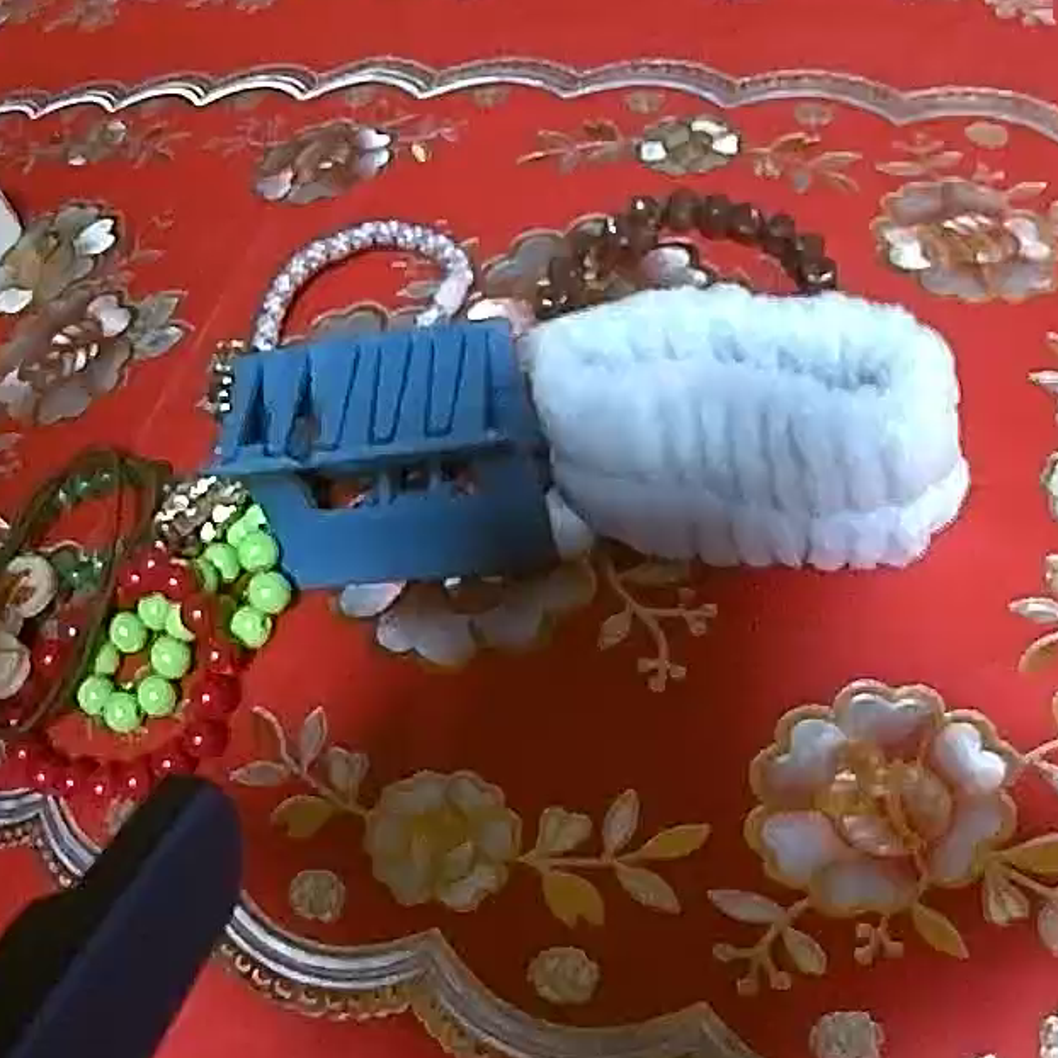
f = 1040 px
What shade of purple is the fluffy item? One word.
White

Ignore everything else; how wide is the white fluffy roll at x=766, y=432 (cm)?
5.4 cm

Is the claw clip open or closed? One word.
Closed

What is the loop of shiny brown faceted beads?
A beaded bracelet

